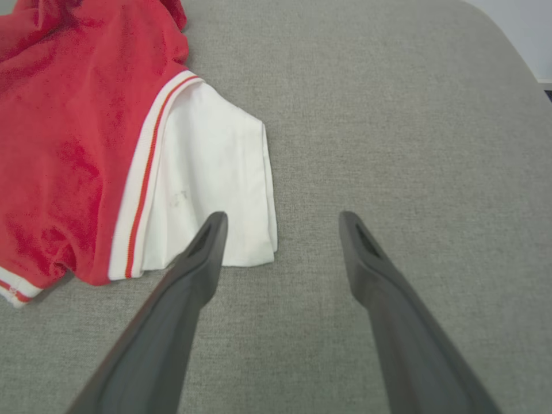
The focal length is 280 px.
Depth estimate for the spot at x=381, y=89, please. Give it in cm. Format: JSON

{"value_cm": 23.2}

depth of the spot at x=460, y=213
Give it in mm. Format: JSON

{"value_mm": 186}

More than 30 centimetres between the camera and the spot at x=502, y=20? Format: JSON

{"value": true}

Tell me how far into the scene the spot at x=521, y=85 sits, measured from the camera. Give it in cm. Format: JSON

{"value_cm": 25.0}

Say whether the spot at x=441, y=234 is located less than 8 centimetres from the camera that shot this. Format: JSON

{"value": false}

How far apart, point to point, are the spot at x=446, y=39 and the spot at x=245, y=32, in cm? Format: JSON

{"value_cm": 20.2}

